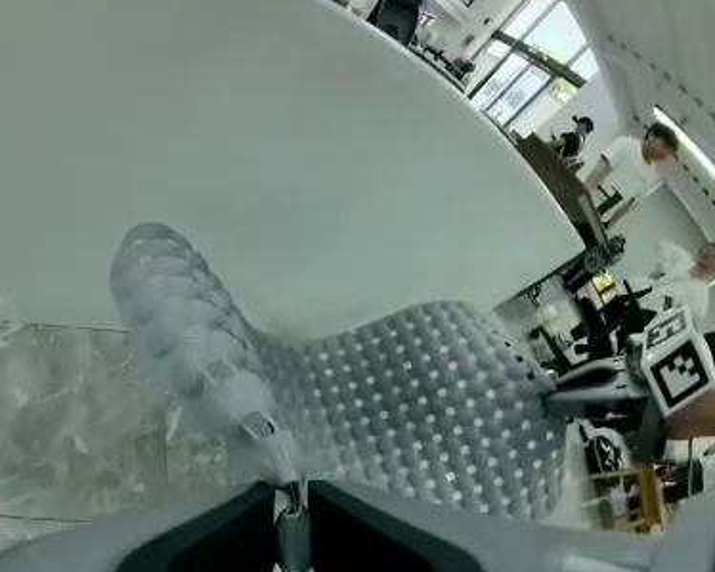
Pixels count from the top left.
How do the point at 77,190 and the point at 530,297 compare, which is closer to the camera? point at 77,190
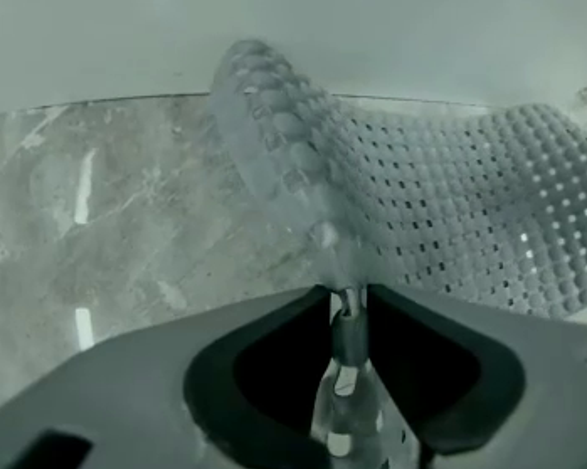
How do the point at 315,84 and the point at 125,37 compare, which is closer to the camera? point at 125,37
